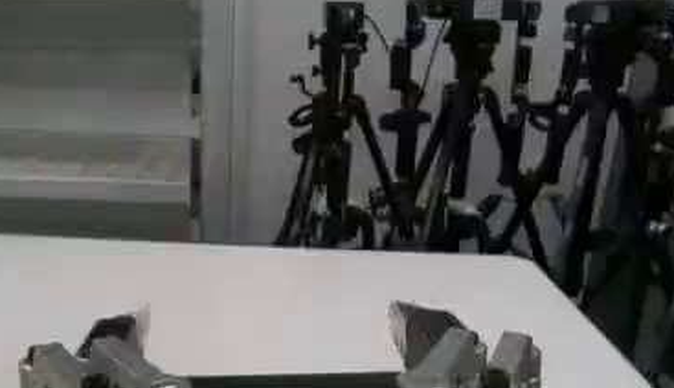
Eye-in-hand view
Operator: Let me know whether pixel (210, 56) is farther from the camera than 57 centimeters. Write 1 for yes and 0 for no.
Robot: 1
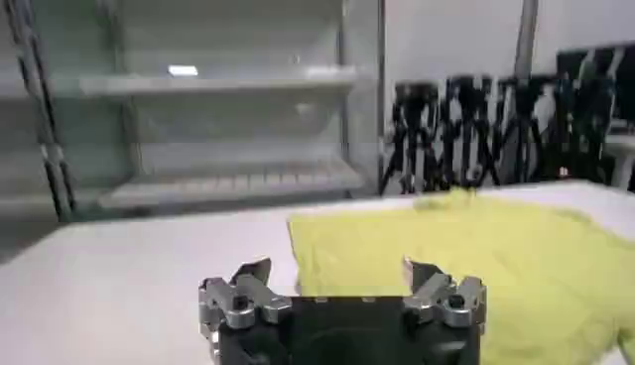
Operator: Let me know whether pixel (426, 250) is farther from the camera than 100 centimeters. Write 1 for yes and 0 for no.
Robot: 0
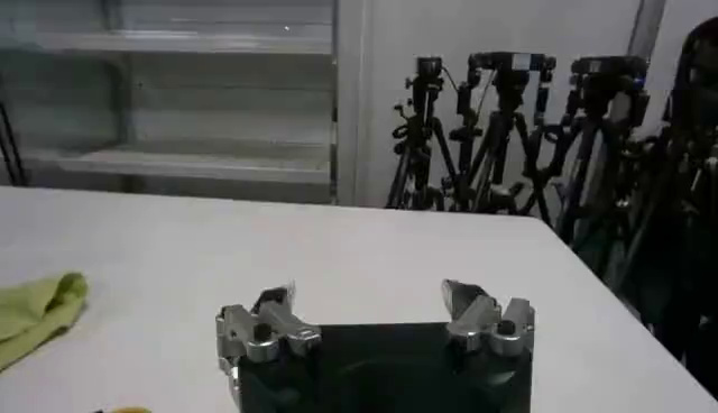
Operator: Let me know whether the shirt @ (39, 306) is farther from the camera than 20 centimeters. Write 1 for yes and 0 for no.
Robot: 1
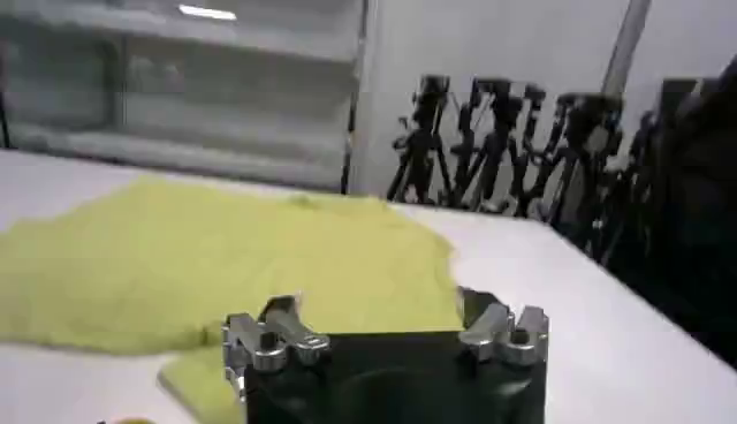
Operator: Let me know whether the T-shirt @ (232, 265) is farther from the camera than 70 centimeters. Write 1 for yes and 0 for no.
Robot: 0
